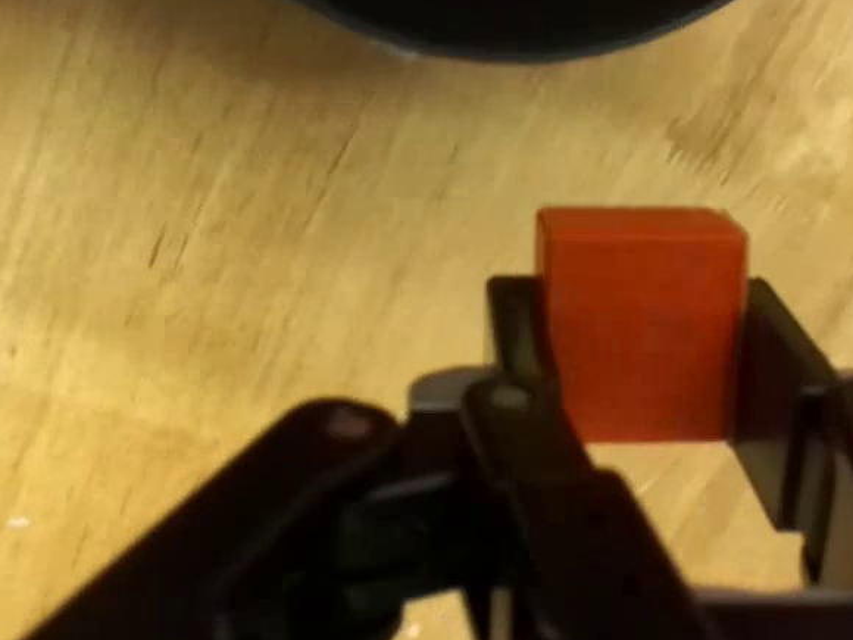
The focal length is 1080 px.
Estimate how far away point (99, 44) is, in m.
0.264
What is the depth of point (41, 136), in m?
0.269
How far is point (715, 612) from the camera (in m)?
0.094
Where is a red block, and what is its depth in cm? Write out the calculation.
Position in the image: (640, 265)
Opposite edges: (547, 325), (739, 325)
Apparent span = 739 − 547 = 192 px
Actual span ≈ 2.7 cm
Depth = focal length × actual span ÷ apparent span = 1080 × 2.7 ÷ 192 = 15.2 cm
